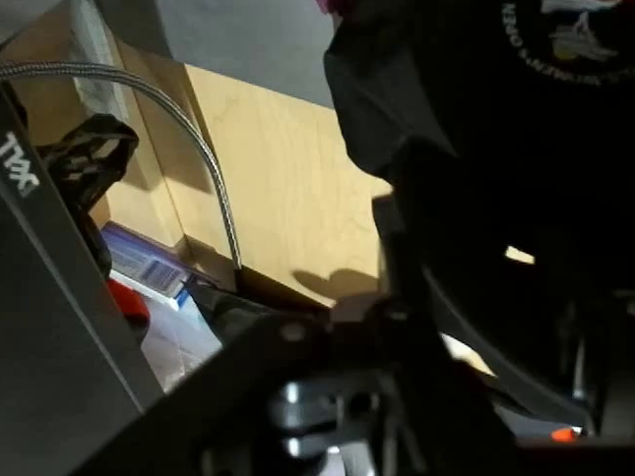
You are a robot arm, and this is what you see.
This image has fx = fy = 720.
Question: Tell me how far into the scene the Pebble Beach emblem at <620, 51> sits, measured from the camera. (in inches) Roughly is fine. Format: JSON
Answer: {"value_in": 9}

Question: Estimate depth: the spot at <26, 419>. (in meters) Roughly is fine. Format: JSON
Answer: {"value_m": 0.30}

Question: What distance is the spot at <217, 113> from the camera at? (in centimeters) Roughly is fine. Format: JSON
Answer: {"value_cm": 47}

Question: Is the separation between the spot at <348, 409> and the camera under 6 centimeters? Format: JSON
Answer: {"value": false}

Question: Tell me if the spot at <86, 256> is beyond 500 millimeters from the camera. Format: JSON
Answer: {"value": false}

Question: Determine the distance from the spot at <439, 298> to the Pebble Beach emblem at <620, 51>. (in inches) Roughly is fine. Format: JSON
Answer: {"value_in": 5}

